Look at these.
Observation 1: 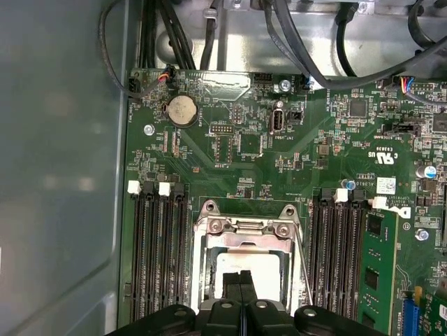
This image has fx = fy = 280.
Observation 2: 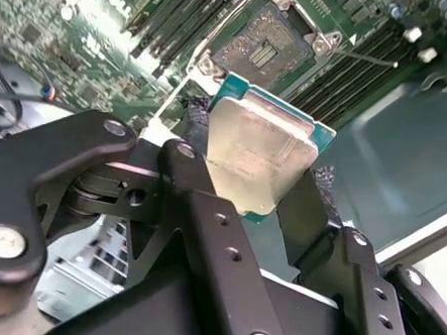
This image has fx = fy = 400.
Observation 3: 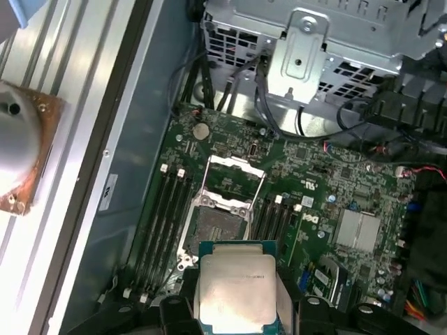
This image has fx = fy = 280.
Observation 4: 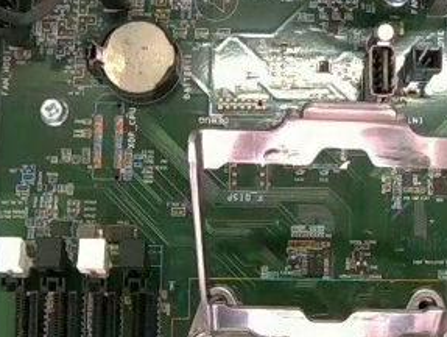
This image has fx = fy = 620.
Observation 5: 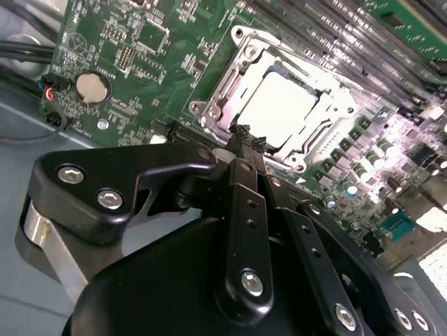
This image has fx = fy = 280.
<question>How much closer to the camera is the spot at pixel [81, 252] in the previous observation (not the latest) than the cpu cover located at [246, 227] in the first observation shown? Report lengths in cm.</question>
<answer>3.7 cm.</answer>
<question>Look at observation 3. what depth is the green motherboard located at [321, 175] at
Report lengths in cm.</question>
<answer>33.2 cm.</answer>
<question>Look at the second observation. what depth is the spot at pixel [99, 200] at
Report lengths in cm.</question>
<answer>10.1 cm.</answer>
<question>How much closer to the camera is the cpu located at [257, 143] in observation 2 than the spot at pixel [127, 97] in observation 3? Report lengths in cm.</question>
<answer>4.1 cm.</answer>
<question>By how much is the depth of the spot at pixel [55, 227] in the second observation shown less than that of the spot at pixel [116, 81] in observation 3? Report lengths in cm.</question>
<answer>9.0 cm.</answer>
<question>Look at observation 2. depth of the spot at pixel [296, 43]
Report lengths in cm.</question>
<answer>29.7 cm.</answer>
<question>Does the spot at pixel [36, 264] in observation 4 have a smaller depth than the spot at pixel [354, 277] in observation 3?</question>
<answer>Yes.</answer>
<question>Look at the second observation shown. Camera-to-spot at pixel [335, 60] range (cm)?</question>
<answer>30.4 cm.</answer>
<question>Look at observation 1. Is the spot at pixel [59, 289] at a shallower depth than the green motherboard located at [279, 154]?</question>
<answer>Yes.</answer>
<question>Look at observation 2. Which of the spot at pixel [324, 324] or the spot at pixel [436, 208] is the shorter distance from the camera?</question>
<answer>The spot at pixel [324, 324].</answer>
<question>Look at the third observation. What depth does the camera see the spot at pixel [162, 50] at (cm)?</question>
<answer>25.4 cm.</answer>
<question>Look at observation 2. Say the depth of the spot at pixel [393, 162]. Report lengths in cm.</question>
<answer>26.5 cm.</answer>
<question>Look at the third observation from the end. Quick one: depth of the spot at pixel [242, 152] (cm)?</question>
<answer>33.4 cm.</answer>
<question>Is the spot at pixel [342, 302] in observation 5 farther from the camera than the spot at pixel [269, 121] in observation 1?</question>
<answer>No.</answer>
